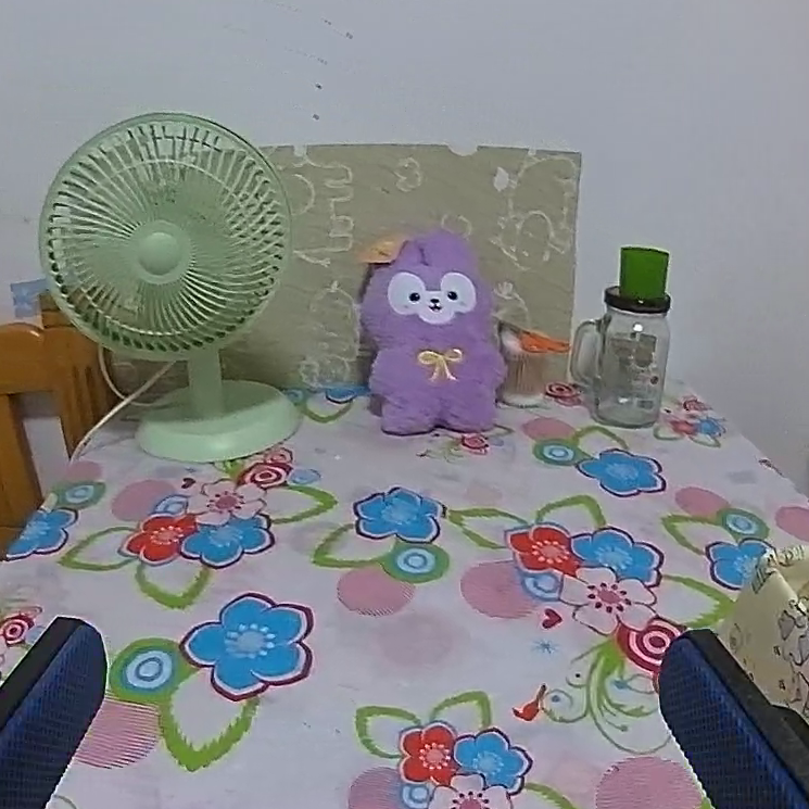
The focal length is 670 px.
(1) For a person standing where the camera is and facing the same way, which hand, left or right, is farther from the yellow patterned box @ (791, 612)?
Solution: left
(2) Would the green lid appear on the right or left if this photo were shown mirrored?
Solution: left
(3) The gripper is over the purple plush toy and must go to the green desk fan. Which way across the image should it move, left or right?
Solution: left
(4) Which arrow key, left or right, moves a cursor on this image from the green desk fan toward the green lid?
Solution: right
